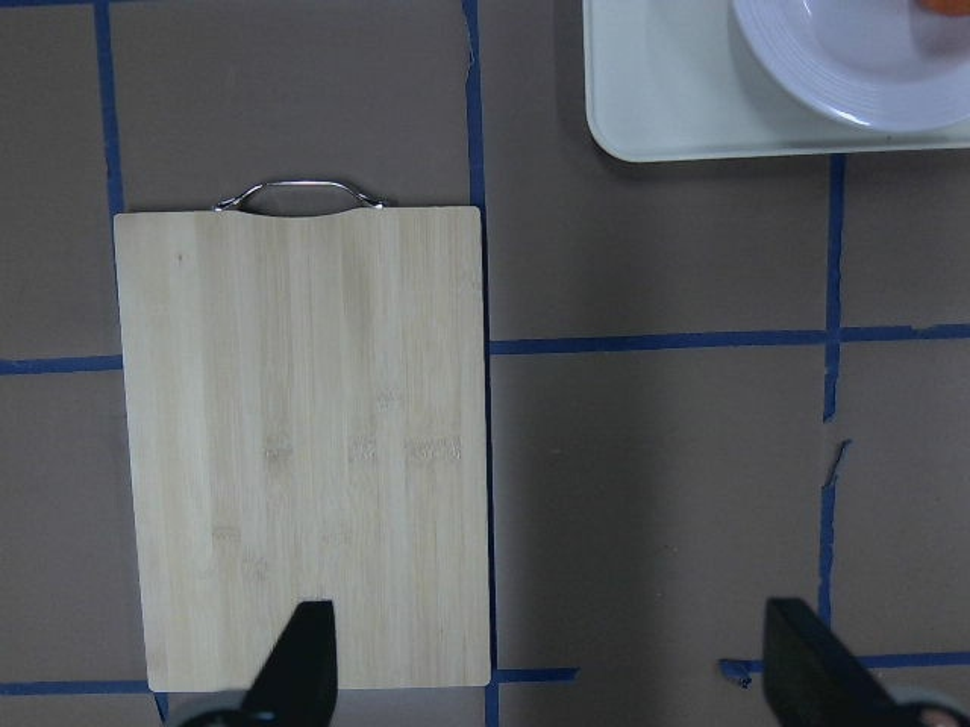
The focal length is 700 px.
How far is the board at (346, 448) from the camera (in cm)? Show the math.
Real size ≈ 23.7 cm
Endpoints: (130, 453), (483, 445)
Size in the image = √((483 − 130)² + (453 − 445)²) = 353 px
Distance from the camera = focal length × real size / size in the image = 700 × 23.7 / 353 = 47.0 cm
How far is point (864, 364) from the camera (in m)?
0.480
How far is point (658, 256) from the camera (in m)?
0.472
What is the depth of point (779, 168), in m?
0.465
